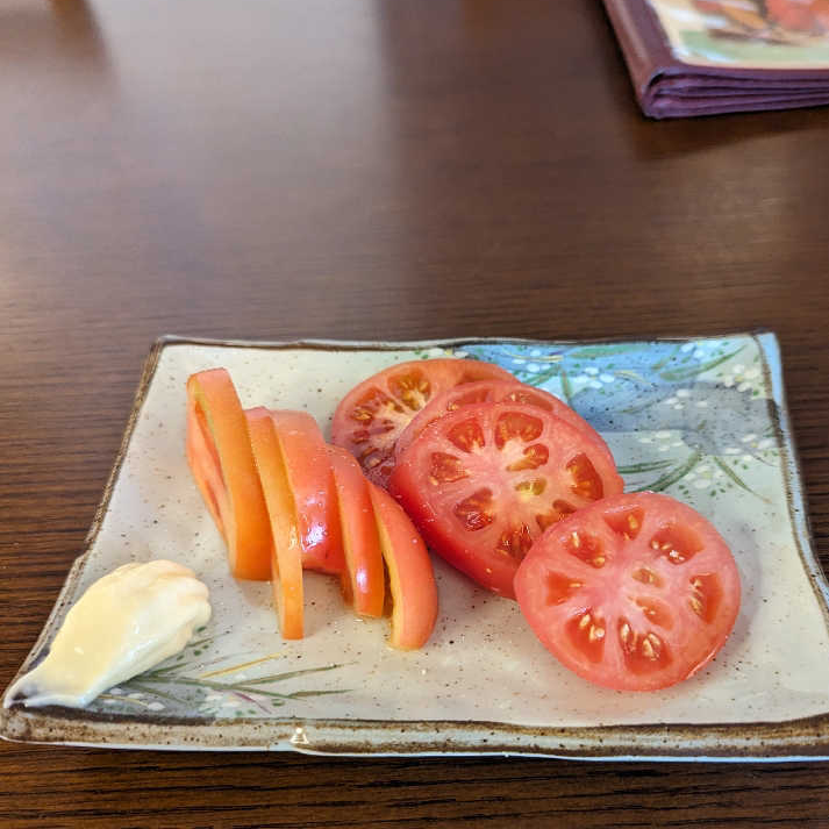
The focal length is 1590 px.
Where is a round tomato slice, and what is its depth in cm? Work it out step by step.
Position in the image: (499, 485)
Endpoints: (406, 509), (608, 452)
Span in the image = √((608 − 406)² + (509 − 452)²) = 210 px
True span ≈ 6.3 cm
Distance = focal length × true span ÷ span in the image = 1590 × 6.3 ÷ 210 = 47.7 cm
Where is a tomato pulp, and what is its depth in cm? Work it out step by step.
Position in the image: (631, 591)
Endpoints: (515, 588), (737, 591)
Span in the image = √((737 − 515)² + (591 − 588)²) = 222 px
True span ≈ 6.1 cm
Distance = focal length × true span ÷ span in the image = 1590 × 6.1 ÷ 222 = 43.7 cm
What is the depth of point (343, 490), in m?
0.460
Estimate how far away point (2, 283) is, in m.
0.618
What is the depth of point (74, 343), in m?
0.581
